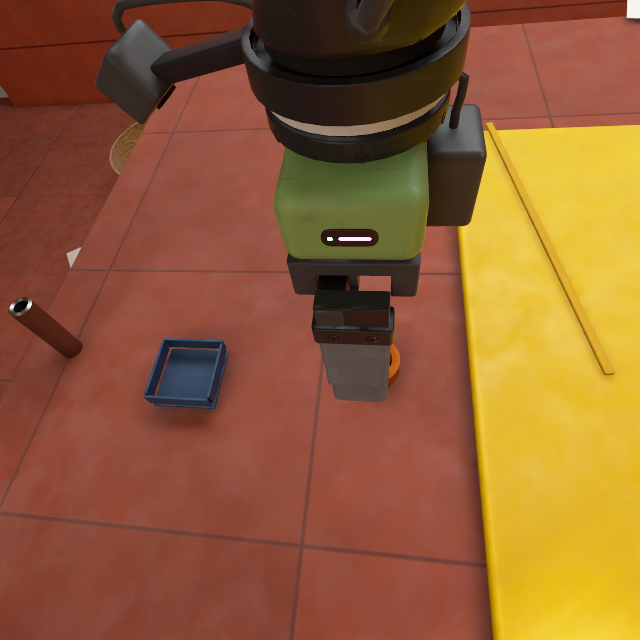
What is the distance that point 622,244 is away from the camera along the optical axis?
0.482m

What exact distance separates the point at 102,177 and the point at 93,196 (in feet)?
0.416

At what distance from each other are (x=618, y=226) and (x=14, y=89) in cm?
294.1

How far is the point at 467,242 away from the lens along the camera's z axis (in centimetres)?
50.9

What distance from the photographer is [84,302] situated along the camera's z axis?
55.0 centimetres

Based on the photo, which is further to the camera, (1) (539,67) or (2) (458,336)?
(1) (539,67)

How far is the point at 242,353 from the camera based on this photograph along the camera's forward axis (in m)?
0.483

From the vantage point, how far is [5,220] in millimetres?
1899

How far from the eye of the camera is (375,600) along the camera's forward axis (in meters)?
0.345

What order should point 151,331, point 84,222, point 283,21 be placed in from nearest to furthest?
point 283,21, point 151,331, point 84,222

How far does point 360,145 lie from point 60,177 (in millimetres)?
2340

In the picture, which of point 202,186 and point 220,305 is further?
point 202,186

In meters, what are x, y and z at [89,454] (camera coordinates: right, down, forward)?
(-0.234, 0.137, 0.439)

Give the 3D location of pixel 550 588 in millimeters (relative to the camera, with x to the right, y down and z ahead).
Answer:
(172, 200, 322)

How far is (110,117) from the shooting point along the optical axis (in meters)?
2.261

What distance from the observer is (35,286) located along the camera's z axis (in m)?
1.661

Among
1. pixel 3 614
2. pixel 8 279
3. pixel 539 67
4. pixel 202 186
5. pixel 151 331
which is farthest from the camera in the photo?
pixel 8 279

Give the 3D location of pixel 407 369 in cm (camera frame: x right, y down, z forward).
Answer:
(9.1, 5.2, 45.0)

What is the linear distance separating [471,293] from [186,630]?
40.9 centimetres

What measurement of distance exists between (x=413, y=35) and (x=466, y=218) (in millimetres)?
80

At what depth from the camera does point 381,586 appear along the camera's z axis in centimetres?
34.9

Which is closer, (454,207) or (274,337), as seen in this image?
(454,207)

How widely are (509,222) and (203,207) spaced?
41.1cm
